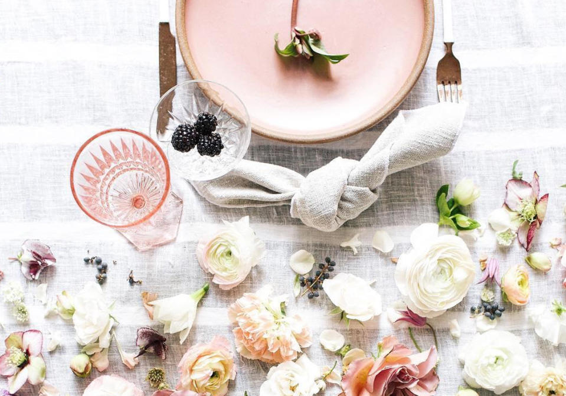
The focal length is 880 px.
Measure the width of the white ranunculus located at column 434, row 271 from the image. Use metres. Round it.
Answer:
0.08 m.
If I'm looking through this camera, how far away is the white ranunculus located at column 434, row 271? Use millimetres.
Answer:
908 mm.
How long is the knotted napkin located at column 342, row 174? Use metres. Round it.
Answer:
0.27 m.
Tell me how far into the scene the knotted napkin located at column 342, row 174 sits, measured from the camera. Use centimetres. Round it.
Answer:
90 cm.
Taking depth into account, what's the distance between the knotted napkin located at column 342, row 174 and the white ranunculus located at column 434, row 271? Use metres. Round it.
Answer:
0.14 m.
